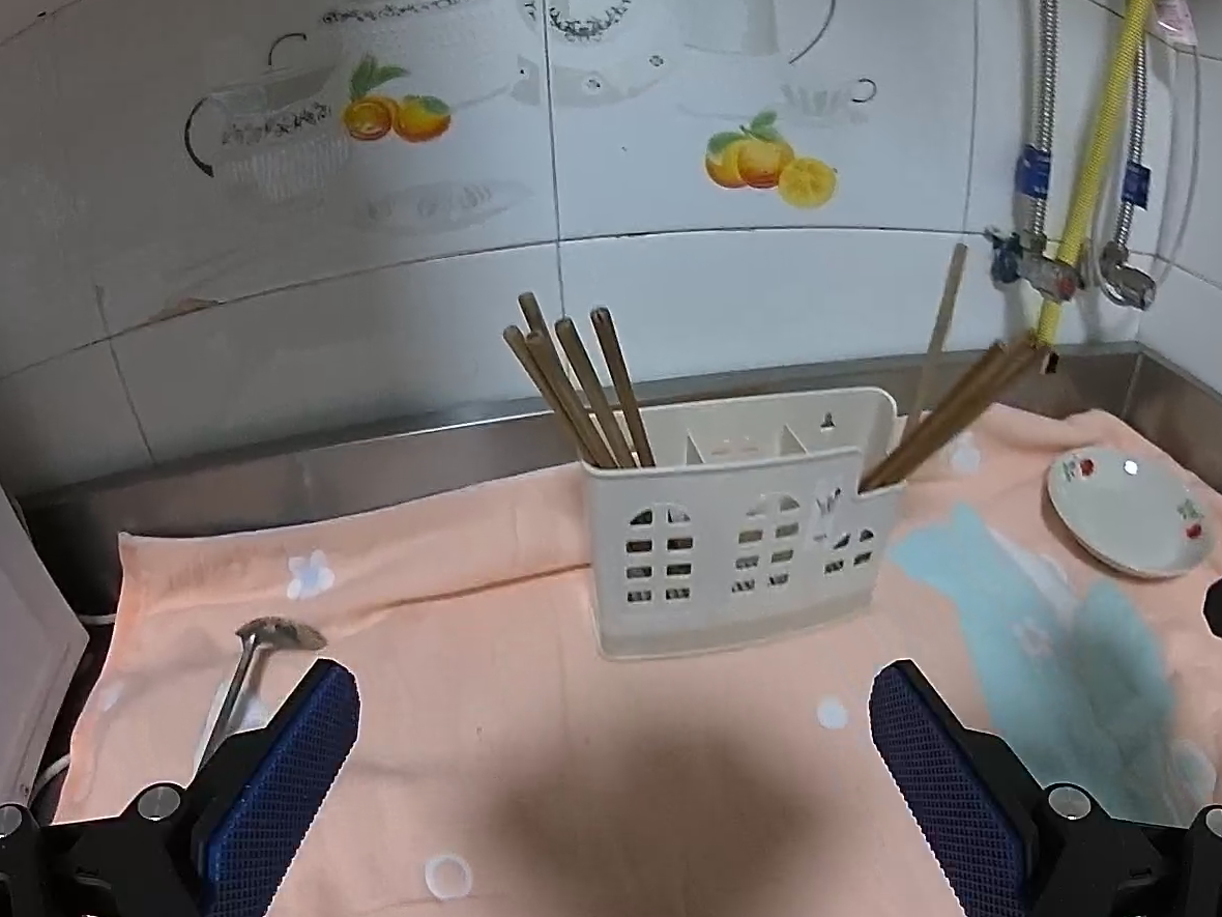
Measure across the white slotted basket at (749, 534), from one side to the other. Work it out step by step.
Real size ≈ 15.4 cm
Opposite edges: (735, 399), (759, 639)
Size in pixels = √((759 - 735)² + (639 - 399)²) = 241 px
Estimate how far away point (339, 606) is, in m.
0.422
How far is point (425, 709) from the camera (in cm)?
36.1
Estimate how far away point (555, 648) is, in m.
0.405
